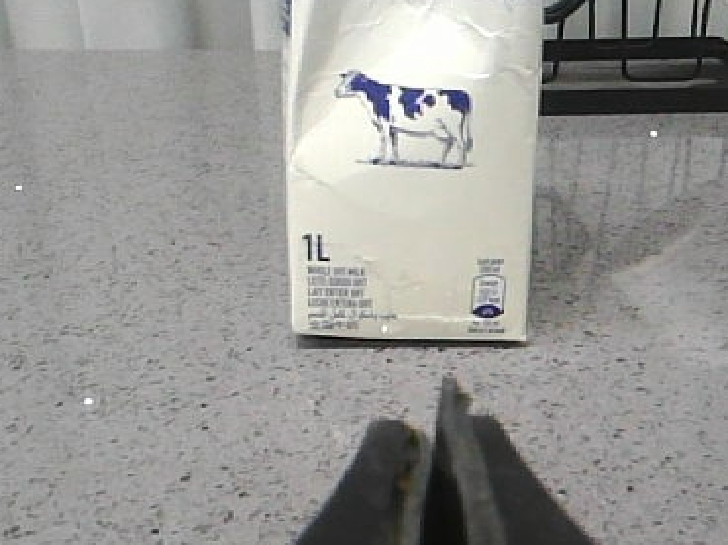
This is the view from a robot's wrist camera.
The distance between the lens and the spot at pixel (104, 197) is 0.433 m.
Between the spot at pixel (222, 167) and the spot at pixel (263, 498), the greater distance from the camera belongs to the spot at pixel (222, 167).
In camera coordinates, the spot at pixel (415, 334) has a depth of 0.297 m.
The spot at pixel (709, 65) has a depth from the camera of 0.604 m.
